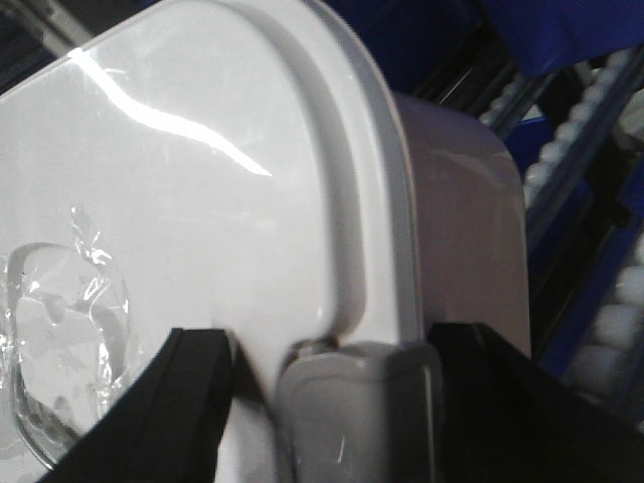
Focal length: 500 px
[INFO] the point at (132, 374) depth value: 13.8 cm
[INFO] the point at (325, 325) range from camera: 9.7 cm
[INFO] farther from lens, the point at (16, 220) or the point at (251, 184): The point at (16, 220)
